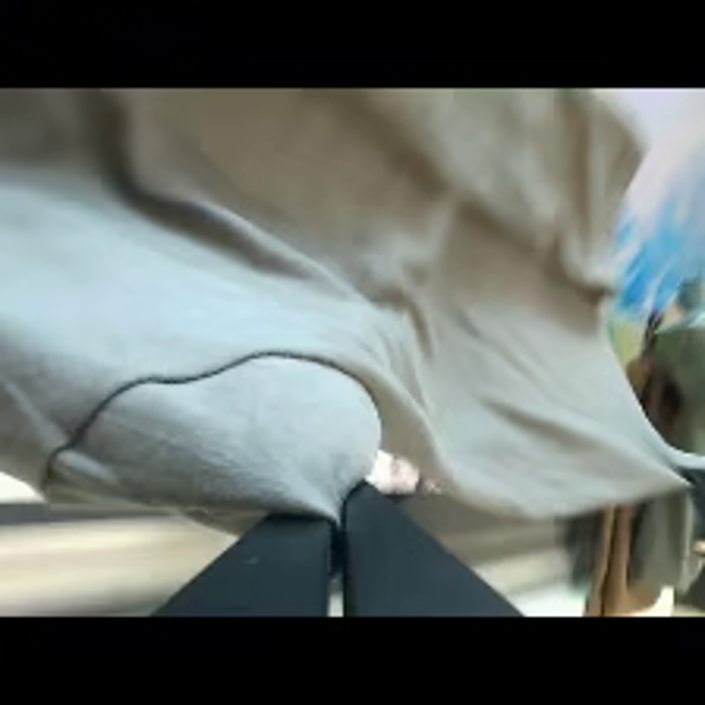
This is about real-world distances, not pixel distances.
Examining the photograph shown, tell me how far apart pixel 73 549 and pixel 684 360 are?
56.9 centimetres

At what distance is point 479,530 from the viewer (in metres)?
0.63

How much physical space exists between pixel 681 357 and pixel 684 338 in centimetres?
1.8

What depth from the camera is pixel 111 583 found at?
36.7 centimetres

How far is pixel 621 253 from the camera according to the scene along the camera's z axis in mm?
760

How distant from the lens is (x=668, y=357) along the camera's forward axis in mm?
706

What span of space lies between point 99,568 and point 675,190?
74.7cm

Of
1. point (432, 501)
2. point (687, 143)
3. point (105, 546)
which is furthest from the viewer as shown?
point (687, 143)

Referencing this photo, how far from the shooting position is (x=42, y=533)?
1.106ft

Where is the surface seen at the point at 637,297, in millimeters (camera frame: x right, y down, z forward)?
(329, -72, 803)

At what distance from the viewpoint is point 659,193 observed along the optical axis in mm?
805

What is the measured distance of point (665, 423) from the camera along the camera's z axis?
714mm

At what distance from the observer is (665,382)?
2.327 ft

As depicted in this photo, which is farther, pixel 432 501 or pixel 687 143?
pixel 687 143

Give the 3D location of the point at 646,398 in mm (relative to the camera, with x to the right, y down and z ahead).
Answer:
(301, 32, 713)

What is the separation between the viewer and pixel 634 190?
757 millimetres

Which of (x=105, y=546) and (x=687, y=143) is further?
(x=687, y=143)

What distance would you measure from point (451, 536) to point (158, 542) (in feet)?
0.94

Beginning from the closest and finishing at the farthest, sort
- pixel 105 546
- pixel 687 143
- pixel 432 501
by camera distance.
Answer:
1. pixel 105 546
2. pixel 432 501
3. pixel 687 143

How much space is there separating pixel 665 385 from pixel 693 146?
0.32 meters

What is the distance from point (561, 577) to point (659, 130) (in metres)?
0.47

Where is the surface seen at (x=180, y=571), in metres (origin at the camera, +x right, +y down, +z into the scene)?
(-0.077, 0.109, 0.397)
